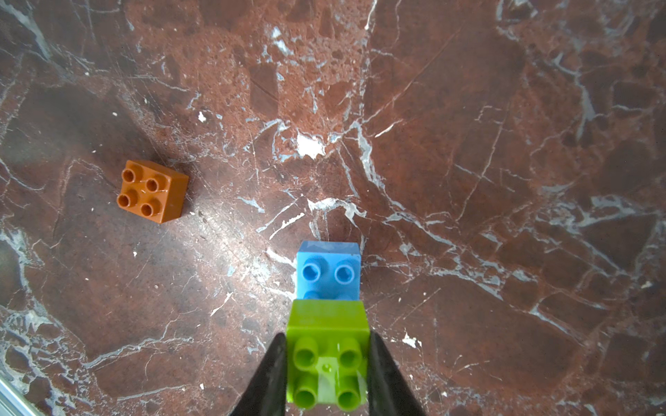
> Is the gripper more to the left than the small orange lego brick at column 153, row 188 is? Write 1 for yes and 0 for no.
0
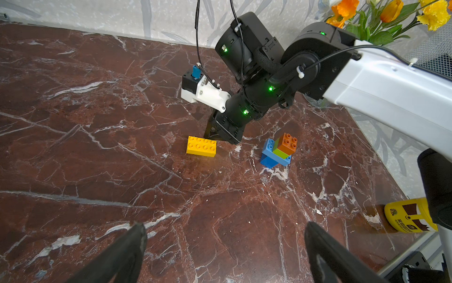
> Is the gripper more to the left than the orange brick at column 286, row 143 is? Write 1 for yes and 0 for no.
1
